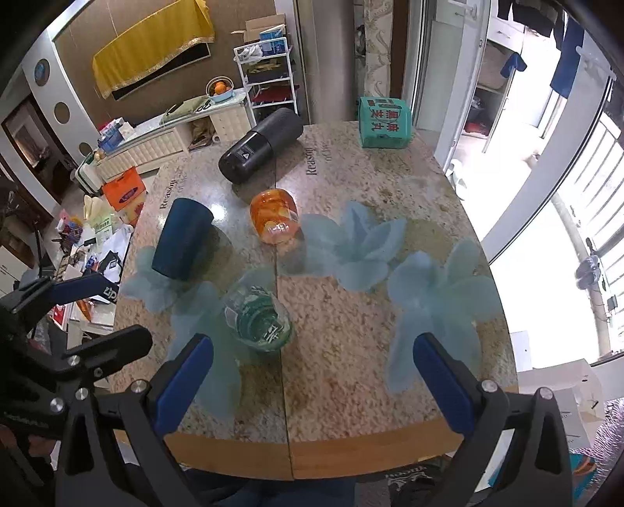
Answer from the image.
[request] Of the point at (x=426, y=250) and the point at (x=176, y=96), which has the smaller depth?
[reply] The point at (x=426, y=250).
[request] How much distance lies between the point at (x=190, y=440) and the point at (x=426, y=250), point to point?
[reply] 44.6 cm.
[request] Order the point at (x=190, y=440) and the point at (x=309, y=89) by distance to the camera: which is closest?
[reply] The point at (x=190, y=440).
